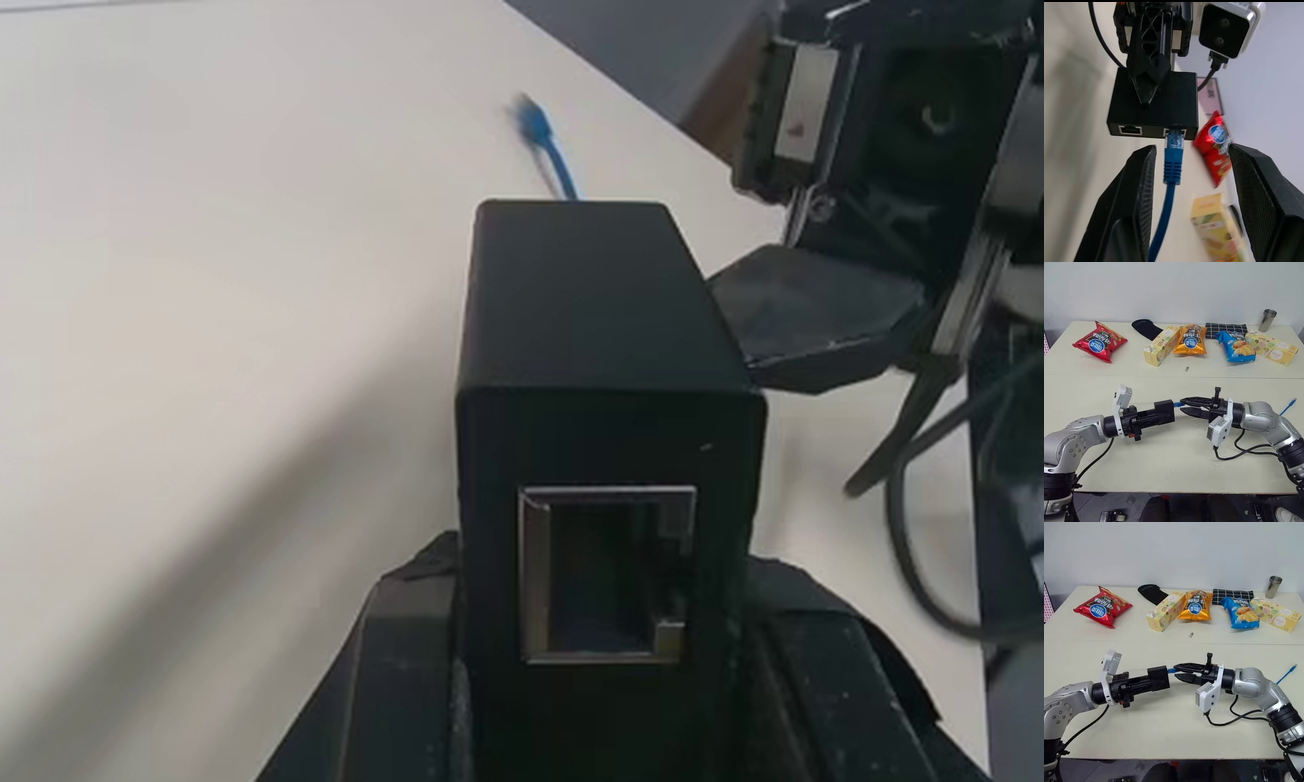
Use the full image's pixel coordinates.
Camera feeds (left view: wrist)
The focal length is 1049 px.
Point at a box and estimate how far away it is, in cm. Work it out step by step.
Pixel: (601, 532)
Edges: (464, 592), (739, 592)
Size in pixels = 739 - 464 = 275 px
Physical size ≈ 1.9 cm
Depth = focal length * physical size / size in pixels = 1049 * 1.9 / 275 = 7.2 cm
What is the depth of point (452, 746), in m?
0.066
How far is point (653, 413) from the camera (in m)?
0.070
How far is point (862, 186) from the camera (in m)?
0.163
